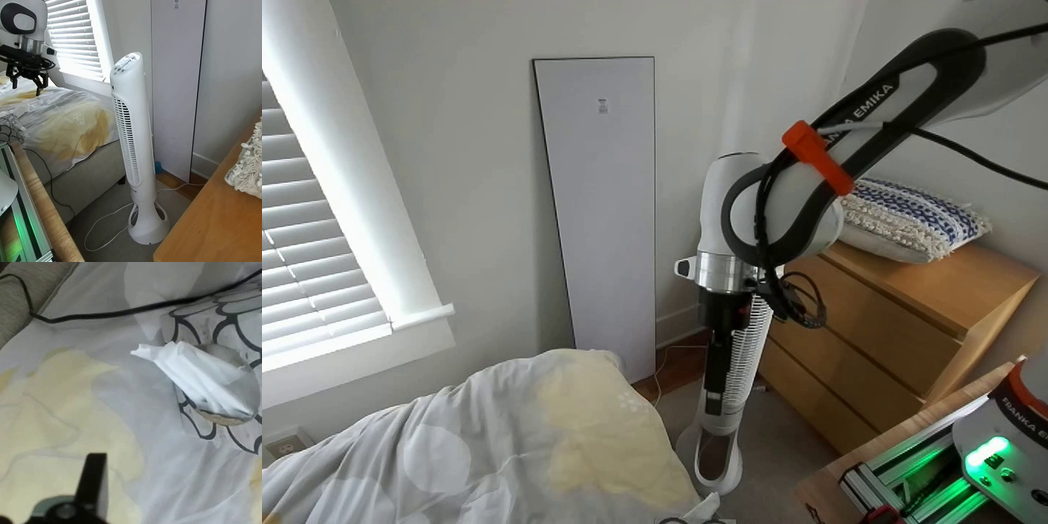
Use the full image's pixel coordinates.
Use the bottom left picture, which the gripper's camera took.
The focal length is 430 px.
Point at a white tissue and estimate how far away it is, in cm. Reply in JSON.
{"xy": [205, 375], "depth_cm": 30.8}
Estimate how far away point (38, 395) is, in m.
0.40
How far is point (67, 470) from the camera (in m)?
0.37
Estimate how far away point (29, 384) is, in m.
0.42
